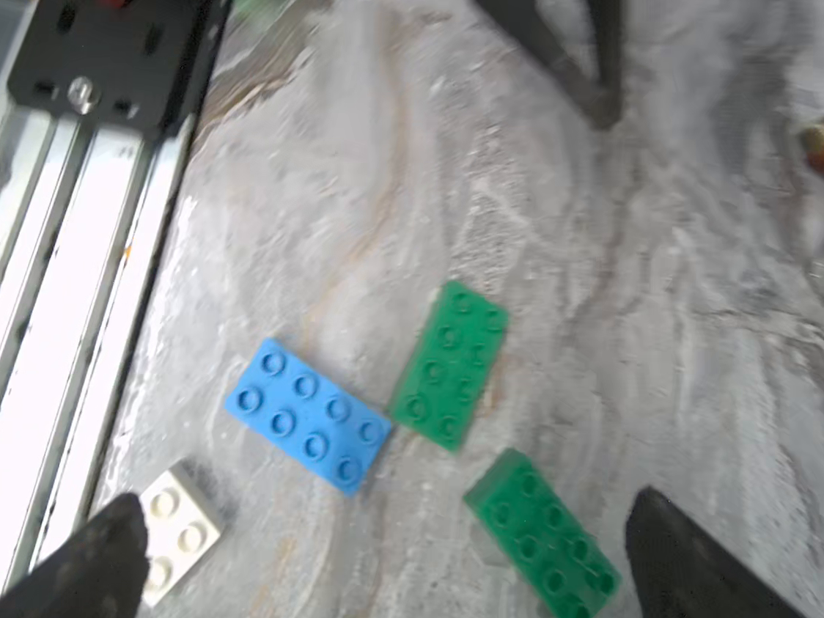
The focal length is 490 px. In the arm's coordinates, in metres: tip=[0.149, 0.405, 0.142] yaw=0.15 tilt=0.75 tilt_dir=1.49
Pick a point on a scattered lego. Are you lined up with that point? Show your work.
Scattered lego: at (308, 415)
Going straight down, the gripper lands at: (336, 444)
Offset right in the image ≈ -0.012 m
Offset up in the image ≈ 0.011 m
Image right, in the arm's axes = (cos(yaw), sin(yaw)) = (cos(0.15), sin(0.15)) = (0.989, 0.149)
Image up, in the arm's axes = (-sin(yaw), cos(yaw)) = (-0.149, 0.989)
Move = offset right * image right + offset up * image up = -0.012 * (0.989, 0.149) + 0.011 * (-0.149, 0.989) = (-0.014, 0.009) m
Goal = tip + move = (0.149, 0.405) + (-0.014, 0.009) = (0.135, 0.414) m
Distance to move = sqrt((-0.014)^2 + 0.009^2) = 0.017 m
Lined up (within 0.02 m)? 0.017 < 0.02, so yes
